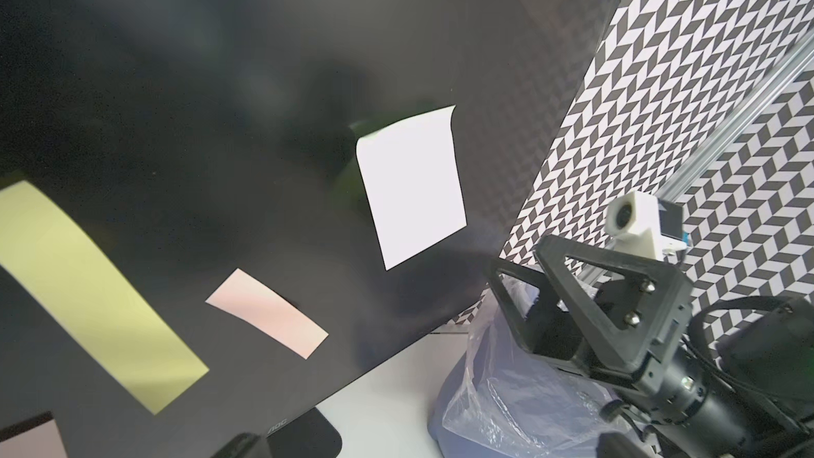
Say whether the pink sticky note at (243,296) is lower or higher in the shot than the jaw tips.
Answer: Higher.
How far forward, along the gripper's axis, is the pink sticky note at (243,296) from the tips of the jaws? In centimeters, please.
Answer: About 8.1 centimeters.
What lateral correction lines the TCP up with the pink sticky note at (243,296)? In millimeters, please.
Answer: 80 millimeters to the left.
